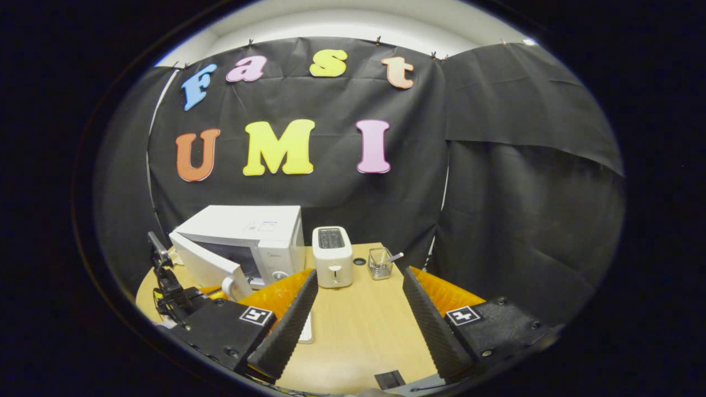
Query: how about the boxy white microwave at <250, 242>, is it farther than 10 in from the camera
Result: yes
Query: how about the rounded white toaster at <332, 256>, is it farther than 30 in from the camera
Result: no
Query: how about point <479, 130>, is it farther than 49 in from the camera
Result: no
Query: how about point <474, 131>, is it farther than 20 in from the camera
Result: yes
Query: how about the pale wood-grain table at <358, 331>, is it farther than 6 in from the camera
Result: yes
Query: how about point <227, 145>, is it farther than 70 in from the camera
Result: no
